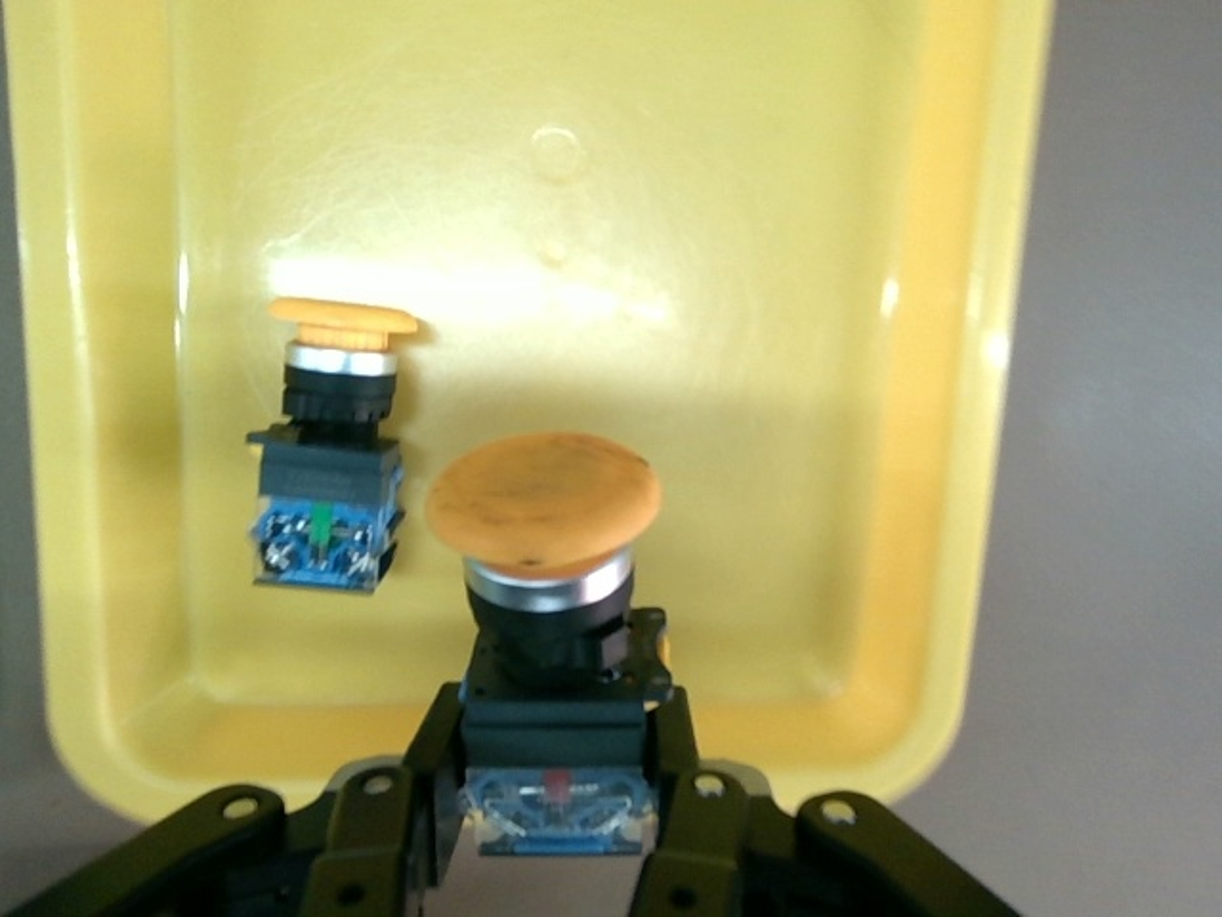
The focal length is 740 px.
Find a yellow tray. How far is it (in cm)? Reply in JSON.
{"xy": [711, 237], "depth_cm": 22.8}
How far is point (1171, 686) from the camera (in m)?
0.271
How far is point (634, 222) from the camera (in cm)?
22.4
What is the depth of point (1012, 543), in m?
0.255
